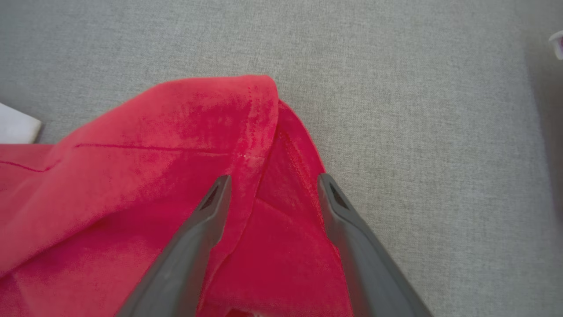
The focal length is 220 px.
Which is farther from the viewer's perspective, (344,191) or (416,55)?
(416,55)

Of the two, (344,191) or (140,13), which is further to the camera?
(140,13)

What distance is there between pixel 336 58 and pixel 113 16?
175mm

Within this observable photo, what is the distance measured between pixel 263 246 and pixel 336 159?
0.066 m

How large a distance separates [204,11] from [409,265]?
8.76 inches

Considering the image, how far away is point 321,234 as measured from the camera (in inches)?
4.65

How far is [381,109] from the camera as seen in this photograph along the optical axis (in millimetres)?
137

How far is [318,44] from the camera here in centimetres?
15.0

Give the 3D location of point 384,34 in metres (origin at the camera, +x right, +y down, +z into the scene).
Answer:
(0.074, -0.101, 0.152)

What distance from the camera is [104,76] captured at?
14.5 centimetres

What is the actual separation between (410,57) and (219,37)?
13.6 centimetres

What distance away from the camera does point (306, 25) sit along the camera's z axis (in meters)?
0.154

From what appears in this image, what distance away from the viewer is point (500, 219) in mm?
123

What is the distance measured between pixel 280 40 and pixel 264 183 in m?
0.104

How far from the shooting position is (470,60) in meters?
0.148

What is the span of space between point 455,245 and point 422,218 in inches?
0.94

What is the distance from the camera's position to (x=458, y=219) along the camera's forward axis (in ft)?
0.404

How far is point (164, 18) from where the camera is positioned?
158 millimetres

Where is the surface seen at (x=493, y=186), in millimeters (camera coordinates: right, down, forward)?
(131, 8, 127)

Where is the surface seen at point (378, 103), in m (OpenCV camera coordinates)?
(0.063, -0.046, 0.138)
